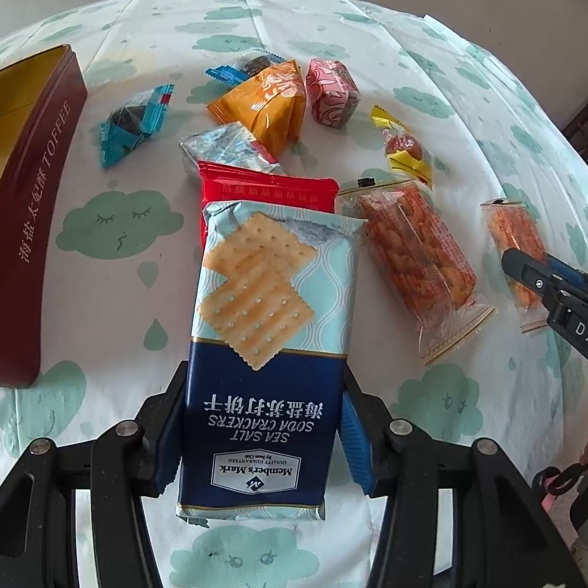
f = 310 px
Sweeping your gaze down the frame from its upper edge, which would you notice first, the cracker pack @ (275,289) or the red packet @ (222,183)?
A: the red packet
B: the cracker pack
A

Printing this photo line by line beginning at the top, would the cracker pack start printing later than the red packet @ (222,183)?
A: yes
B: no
A

